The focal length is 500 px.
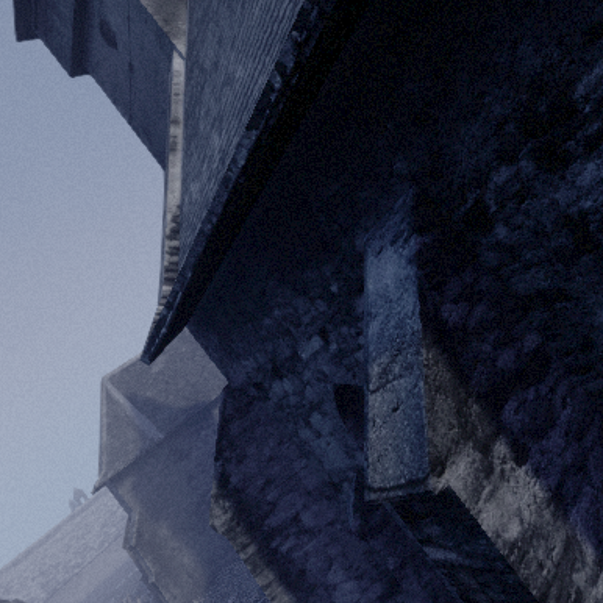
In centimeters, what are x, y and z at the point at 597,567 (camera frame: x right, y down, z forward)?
(151, 134, 252)

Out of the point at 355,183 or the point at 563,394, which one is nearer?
the point at 563,394

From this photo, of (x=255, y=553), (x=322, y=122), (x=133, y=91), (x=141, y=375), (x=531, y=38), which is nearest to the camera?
(x=531, y=38)

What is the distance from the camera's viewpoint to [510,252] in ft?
9.27

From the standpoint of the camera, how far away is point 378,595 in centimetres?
667

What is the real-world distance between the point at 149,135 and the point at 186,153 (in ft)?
12.8

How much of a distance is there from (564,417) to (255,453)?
4.66 meters

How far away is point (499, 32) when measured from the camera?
2.20 metres

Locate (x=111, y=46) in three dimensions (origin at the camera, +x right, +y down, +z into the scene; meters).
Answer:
(-3.69, -5.06, 9.90)

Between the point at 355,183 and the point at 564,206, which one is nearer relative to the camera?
the point at 564,206

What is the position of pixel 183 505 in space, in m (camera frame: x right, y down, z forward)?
(-5.48, 9.70, 26.58)

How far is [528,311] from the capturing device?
9.69 feet

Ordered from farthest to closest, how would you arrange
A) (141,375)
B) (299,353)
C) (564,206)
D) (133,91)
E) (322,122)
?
(141,375)
(133,91)
(299,353)
(322,122)
(564,206)

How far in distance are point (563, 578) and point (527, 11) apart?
2703 millimetres

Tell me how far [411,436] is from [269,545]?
4964 millimetres

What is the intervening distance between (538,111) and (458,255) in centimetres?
100

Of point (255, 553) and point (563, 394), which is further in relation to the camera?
point (255, 553)

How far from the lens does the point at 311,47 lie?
2393mm

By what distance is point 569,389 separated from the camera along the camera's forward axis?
292cm

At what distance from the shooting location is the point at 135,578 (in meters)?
49.4

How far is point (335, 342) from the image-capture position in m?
4.74

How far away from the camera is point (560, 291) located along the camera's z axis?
8.92 ft

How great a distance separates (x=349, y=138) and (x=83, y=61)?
401 inches
